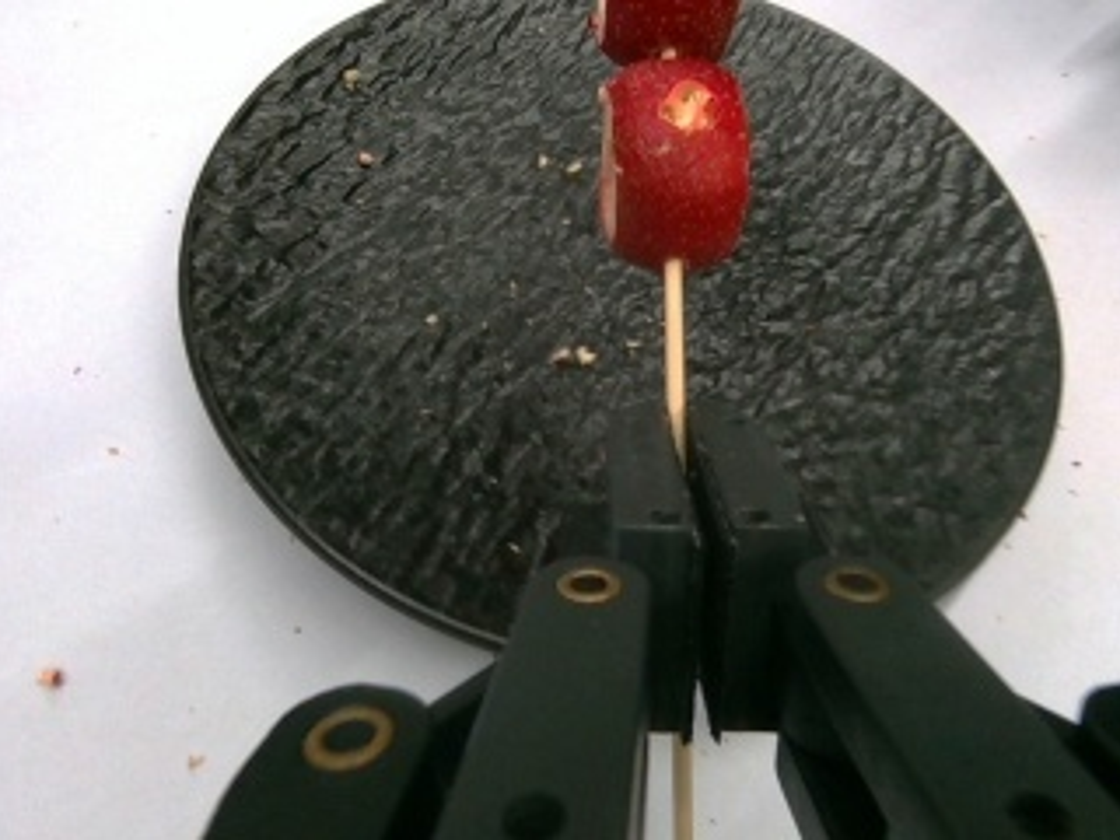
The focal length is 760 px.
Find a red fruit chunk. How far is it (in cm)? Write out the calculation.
Pixel: (673, 152)
Edge pixels: (673, 61), (673, 257)
Size in pixels = 257 - 61 = 196 px
Physical size: about 2.4 cm
Depth = focal length * physical size / size in pixels = 760 * 2.4 / 196 = 9.3 cm
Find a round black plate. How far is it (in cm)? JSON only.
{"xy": [400, 267], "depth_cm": 18.2}
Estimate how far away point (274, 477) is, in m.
0.143
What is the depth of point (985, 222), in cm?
20.2
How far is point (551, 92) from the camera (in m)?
0.215
